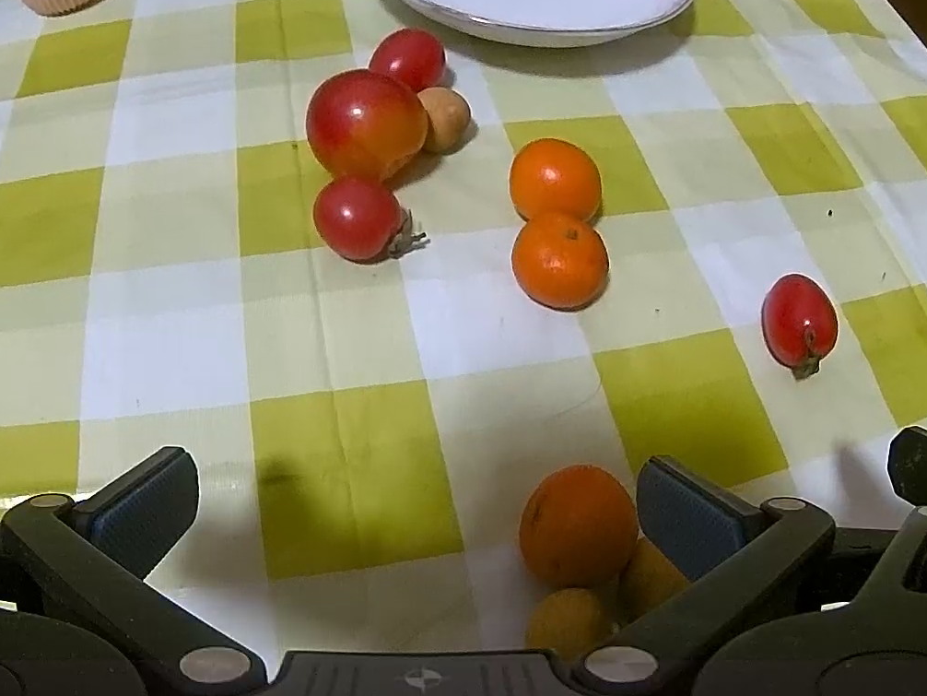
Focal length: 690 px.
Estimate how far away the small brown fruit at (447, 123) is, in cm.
27.6
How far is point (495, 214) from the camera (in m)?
0.26
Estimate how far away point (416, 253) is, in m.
0.24
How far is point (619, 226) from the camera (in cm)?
25.7
